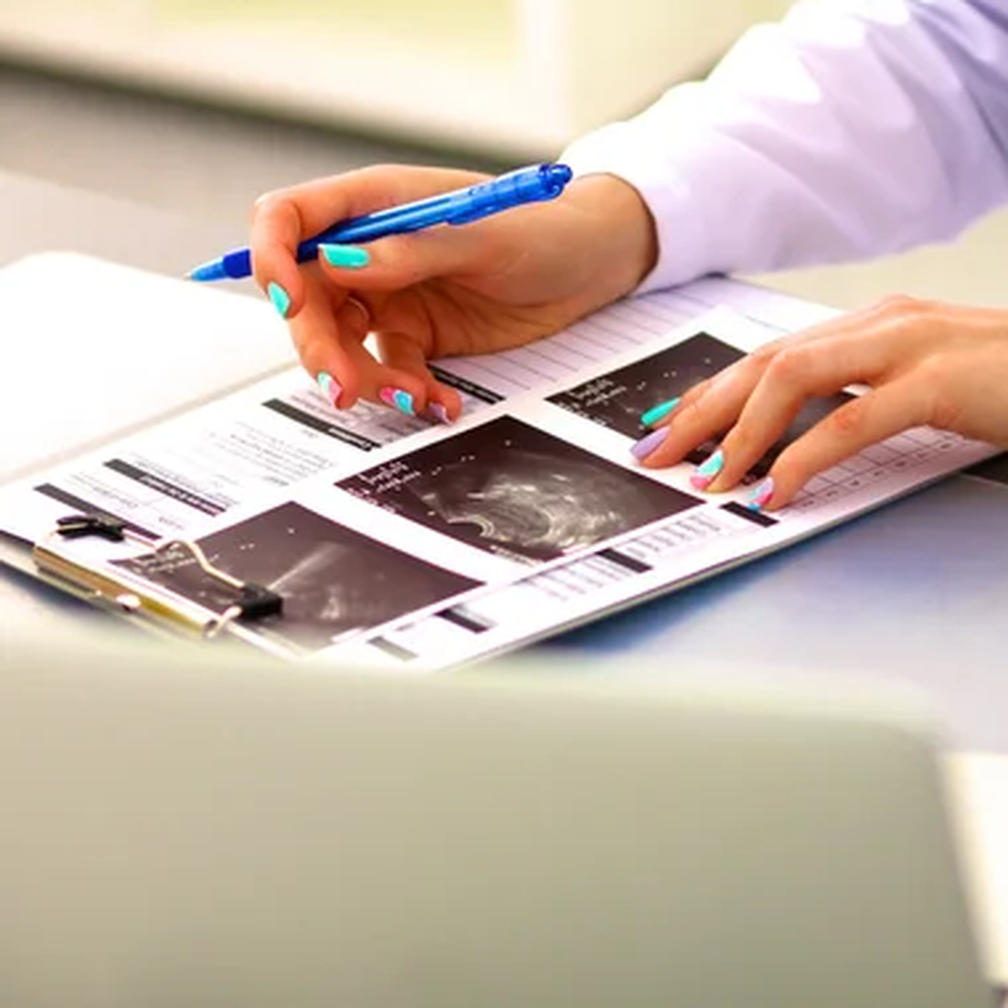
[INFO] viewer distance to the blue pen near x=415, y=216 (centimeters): 126.8
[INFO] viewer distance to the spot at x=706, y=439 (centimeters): 123.4
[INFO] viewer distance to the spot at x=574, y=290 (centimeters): 132.5
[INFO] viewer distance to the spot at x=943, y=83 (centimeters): 150.3
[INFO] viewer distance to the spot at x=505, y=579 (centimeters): 114.8
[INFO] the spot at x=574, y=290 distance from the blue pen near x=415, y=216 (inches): 3.1
